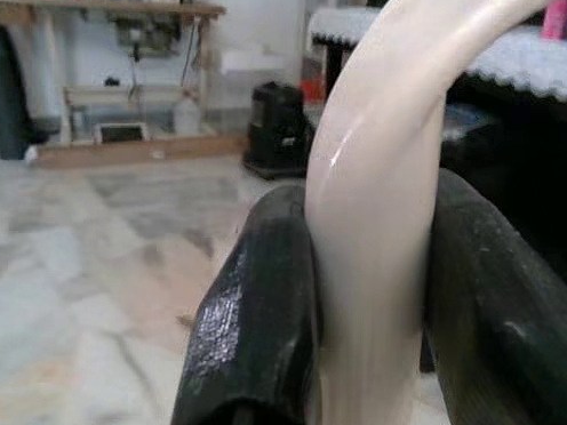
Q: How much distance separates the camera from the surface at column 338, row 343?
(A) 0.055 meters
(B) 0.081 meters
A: (B)
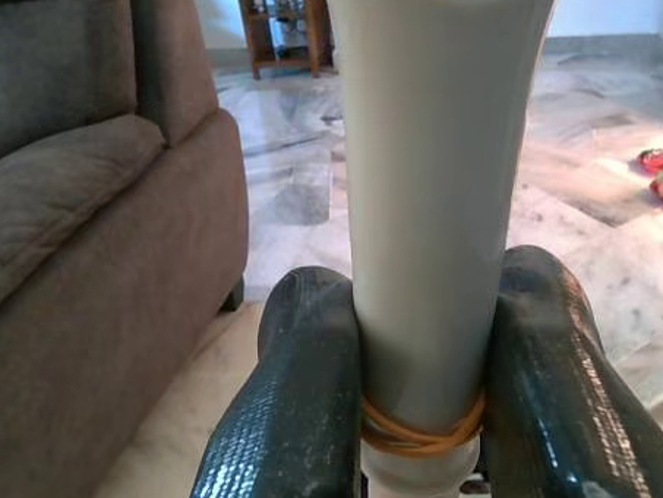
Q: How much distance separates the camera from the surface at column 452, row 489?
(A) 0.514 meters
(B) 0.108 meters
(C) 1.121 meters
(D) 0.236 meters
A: (B)
